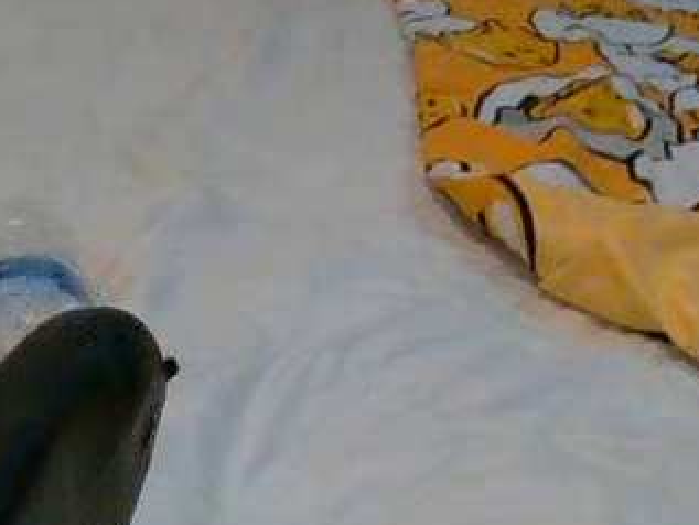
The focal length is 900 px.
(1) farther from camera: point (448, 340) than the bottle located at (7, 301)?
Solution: Yes.
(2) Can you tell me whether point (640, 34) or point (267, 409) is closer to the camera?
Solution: Point (267, 409) is nearer the lens.
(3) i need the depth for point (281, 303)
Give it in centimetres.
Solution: 47.4 cm.
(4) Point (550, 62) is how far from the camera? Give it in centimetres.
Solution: Looks like 85.5 cm.
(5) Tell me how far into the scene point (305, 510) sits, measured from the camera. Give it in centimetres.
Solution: It's roughly 34.4 cm from the lens.
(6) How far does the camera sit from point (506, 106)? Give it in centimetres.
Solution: About 74.2 cm from the camera.
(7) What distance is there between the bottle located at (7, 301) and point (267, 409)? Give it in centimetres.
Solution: roughly 11.7 cm
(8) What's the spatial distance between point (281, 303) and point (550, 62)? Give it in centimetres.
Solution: It comes to 49.0 cm.
